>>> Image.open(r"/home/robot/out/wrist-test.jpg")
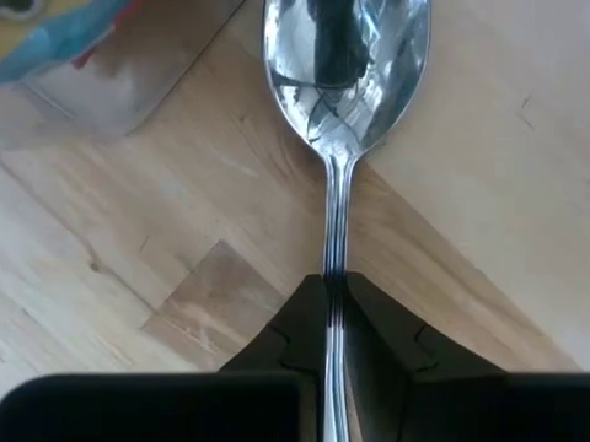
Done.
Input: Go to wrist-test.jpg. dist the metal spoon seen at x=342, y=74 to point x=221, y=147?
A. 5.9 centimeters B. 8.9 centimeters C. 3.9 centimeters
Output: C
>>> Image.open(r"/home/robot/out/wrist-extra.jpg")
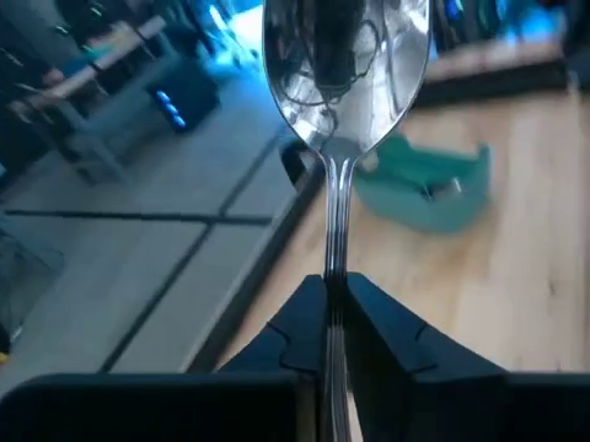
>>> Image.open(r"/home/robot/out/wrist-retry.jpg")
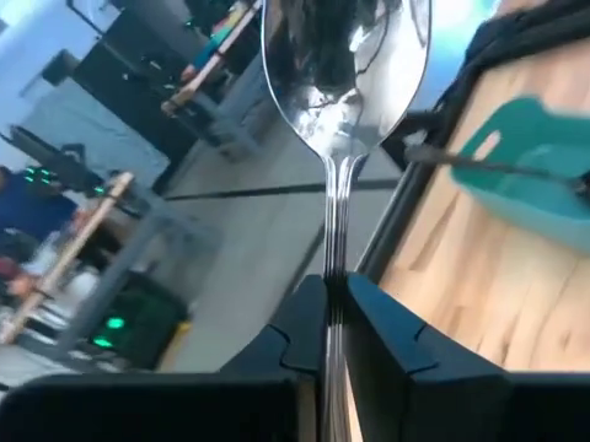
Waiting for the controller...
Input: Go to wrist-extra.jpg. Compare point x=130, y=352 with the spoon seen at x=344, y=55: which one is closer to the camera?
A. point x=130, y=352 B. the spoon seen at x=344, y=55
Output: B
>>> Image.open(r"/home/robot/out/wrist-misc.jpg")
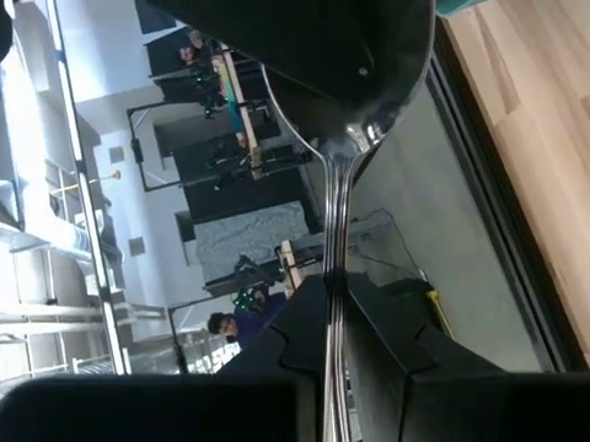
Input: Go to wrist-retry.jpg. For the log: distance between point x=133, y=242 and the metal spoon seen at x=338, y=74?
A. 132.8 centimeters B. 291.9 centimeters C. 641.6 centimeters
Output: B
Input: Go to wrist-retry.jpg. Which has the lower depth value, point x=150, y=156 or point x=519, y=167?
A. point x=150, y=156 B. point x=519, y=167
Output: B
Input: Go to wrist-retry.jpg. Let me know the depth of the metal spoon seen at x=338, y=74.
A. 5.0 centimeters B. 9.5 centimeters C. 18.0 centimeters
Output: B
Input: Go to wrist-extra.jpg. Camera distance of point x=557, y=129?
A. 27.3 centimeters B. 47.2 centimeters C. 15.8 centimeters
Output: B
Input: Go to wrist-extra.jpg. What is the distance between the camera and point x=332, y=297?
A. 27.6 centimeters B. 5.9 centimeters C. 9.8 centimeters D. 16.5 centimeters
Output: C
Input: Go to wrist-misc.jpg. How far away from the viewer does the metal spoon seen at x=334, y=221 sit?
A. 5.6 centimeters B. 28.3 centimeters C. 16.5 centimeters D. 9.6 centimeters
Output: D
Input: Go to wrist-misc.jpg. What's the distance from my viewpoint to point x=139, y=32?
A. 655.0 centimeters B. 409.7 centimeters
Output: B
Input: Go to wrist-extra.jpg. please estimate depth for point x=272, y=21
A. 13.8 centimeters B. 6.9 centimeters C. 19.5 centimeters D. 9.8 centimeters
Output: D
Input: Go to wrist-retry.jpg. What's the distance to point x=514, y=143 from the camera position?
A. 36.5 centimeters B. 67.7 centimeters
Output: A
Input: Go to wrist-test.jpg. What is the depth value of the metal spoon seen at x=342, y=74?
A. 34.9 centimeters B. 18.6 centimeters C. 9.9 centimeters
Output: C
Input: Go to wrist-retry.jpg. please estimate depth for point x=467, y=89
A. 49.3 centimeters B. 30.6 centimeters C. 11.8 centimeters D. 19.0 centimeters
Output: A
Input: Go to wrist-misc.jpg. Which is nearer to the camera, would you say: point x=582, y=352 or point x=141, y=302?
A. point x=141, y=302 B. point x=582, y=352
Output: B
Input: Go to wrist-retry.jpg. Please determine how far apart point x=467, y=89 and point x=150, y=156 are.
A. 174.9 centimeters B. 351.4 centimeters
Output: B
